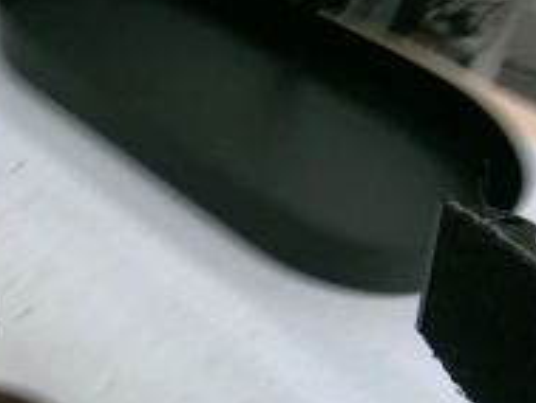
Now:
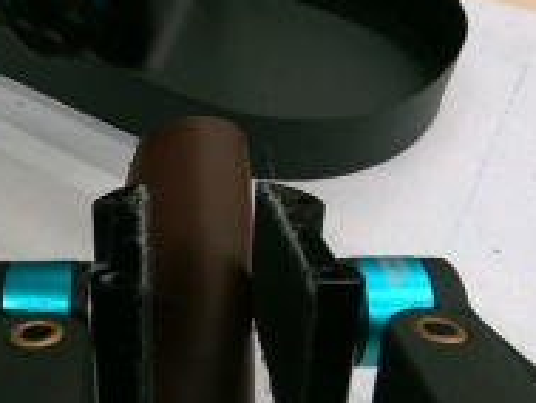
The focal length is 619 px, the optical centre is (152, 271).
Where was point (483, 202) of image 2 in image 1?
hidden
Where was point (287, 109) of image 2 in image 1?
[350, 219]
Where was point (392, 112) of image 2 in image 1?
hidden
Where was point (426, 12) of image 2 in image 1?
[481, 151]
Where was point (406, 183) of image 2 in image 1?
hidden
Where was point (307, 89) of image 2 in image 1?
[369, 203]
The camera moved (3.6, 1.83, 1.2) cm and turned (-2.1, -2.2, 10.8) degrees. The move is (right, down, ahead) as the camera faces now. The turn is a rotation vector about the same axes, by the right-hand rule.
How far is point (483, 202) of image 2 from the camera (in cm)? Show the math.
Match in image 1: hidden, so can't triangulate
Estimated depth ~ 23.0 cm
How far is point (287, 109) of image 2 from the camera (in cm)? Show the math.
Match in image 1: (350, 219)
Lens distortion: small
With the camera's turn undone = (350, 219) rotated by (2.1, 2.2, -10.8) degrees = (362, 156)
Parallax in x = 362 - 287 = 75 px
Pixels from centre = 362 - 152 = 210 px
Depth = (focal length * move right - pixels from centre * move ahead) / parallax = (619 * 3.6 - 210 * 1.2) / 75 = (2228.4 - 252) / 75 = 1976.4 / 75 = 26.4 cm
